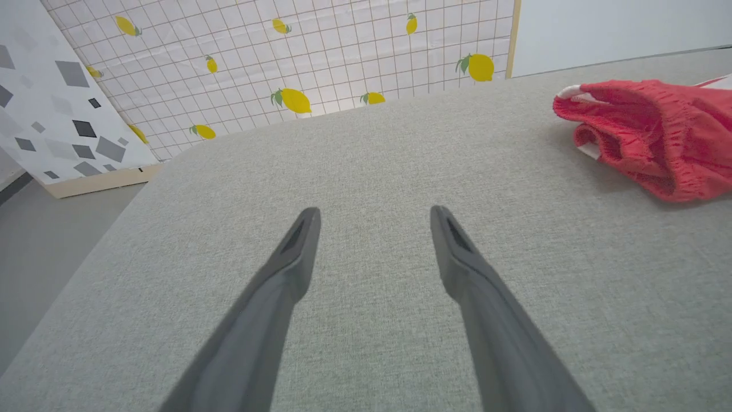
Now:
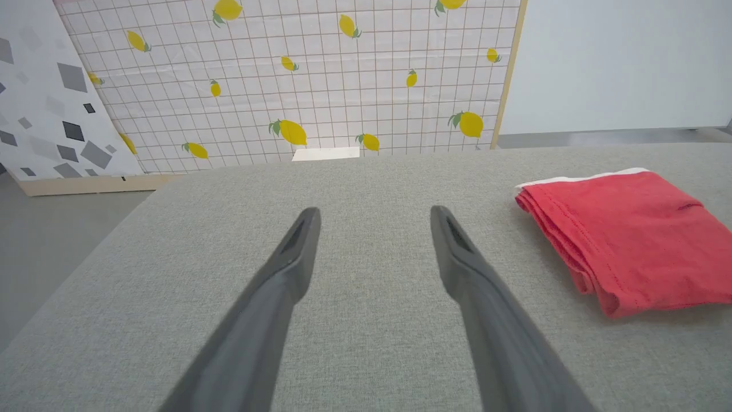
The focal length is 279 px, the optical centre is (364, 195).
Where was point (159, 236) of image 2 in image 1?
[170, 202]
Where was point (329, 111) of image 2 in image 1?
[329, 72]
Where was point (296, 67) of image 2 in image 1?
[289, 29]
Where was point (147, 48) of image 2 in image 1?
[138, 32]
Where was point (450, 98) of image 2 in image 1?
[456, 40]
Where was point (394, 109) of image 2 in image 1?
[397, 61]
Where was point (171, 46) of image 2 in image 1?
[160, 25]
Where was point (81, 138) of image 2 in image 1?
[93, 135]
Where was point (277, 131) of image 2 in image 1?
[279, 102]
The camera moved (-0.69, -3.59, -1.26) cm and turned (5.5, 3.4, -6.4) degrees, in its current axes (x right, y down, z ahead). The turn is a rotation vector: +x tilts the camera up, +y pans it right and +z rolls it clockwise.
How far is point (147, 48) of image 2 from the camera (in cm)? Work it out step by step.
In image 1: (138, 32)
Lens distortion: too large to triangulate
Estimated depth ~ 76.4 cm
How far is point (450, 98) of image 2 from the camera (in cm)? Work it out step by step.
In image 1: (456, 40)
Lens distortion: small
Without the rotation = (456, 40) rotated by (-5.5, -3.4, 6.4) degrees = (448, 85)
Disparity in y = 85 - 98 = -13 px
Pixels from centre = 85 - 195 = -110 px
Depth = (focal length * move down - pixels from centre * move ahead) / disparity = (279 * (-3.59) - (-110) * (-1.26)) / (-13) = (-1001.61 - 138.6) / (-13) = -1140.21 / (-13) = 87.7 cm
